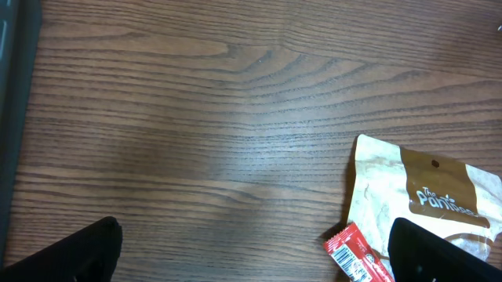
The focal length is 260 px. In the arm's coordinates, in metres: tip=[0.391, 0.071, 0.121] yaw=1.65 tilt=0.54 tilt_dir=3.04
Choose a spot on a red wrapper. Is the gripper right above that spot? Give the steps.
Red wrapper: at (347, 247)
Spot straight below the gripper: (235, 191)
Gap right in the image: about 0.094 m
Gap up in the image: about -0.046 m
Image right, in the arm's axes = (cos(yaw), sin(yaw)) = (cos(1.65), sin(1.65)) = (-0.079, 0.997)
Image up, in the arm's axes = (-sin(yaw), cos(yaw)) = (-0.997, -0.079)
Move = gap right * image right + gap up * image up = 0.094 * (-0.079, 0.997) + (-0.046) * (-0.997, -0.079) = (0.038, 0.097) m
Goal = tip + move = (0.391, 0.071) + (0.038, 0.097) = (0.429, 0.168) m
Distance to move = sqrt(0.038^2 + 0.097^2) = 0.104 m
Lined up (within 0.02 m)? 0.104 >= 0.02, so no
